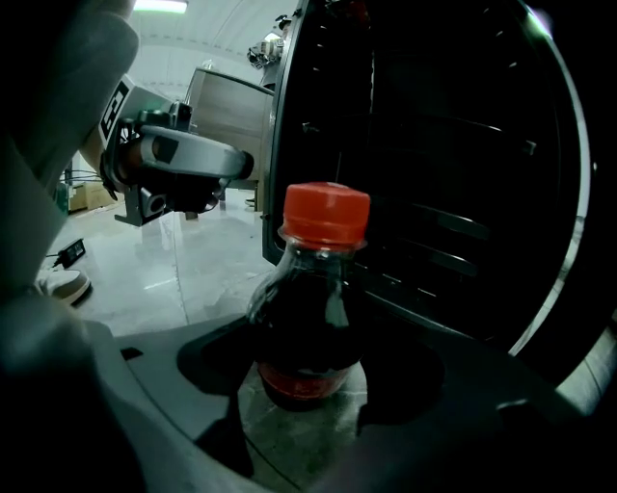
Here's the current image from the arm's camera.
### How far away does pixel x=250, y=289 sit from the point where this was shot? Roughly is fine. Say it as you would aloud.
twenty-two centimetres

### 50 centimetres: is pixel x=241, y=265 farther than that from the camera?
no

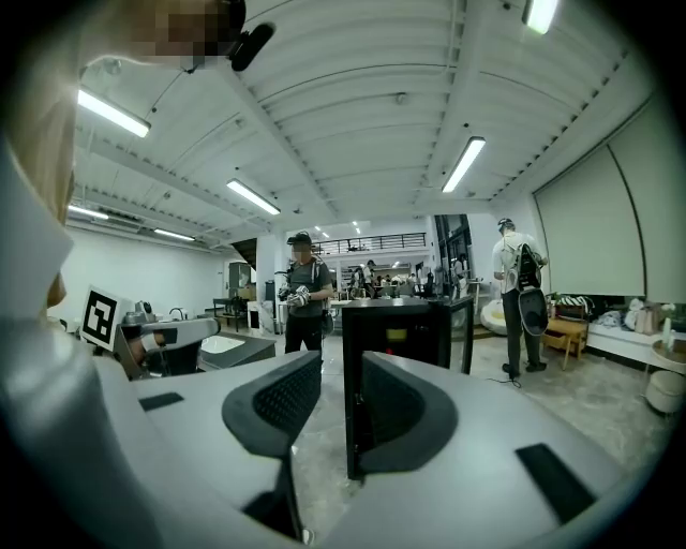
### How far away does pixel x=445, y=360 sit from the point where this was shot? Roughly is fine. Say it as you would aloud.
forty-nine centimetres

